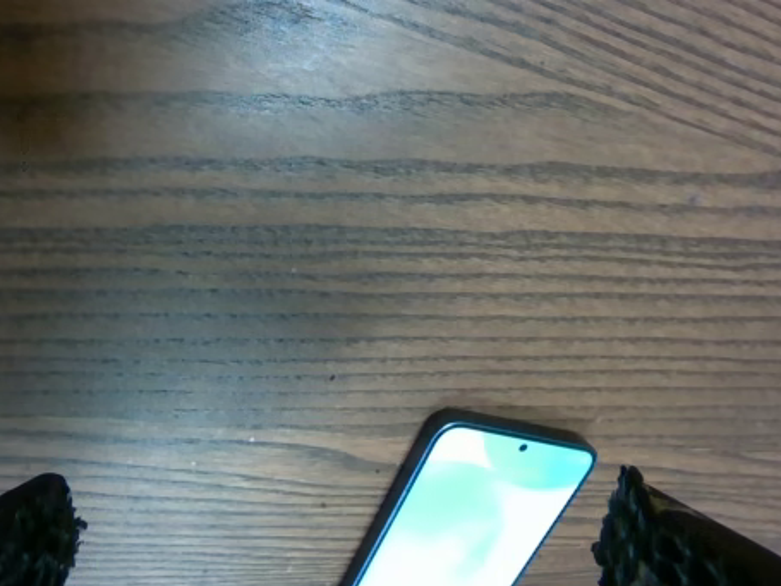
Robot self-check: advance 40 millimeters in gripper direction; still short of the phone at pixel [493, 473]? Answer yes or no. Answer: Yes
Tell me if the phone is further right than the fingers. Answer yes or no. Answer: Yes
